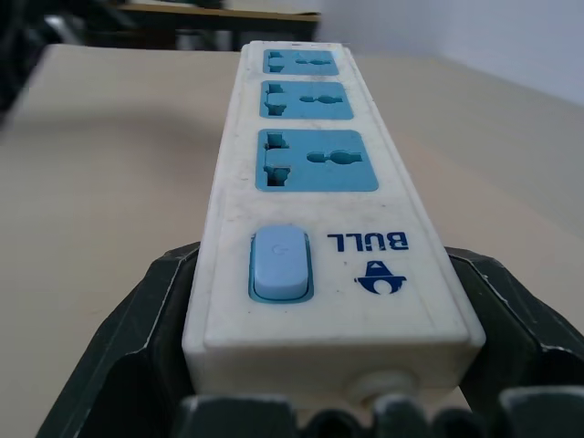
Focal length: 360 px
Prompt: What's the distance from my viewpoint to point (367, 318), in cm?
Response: ~6.4 cm

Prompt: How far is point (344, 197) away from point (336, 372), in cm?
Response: ~4.0 cm

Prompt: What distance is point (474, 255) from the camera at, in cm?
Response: ~7.7 cm

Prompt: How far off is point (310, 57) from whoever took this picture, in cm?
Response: ~16.1 cm

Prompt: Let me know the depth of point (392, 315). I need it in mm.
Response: ~64 mm

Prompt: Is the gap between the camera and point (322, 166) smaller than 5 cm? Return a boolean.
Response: False

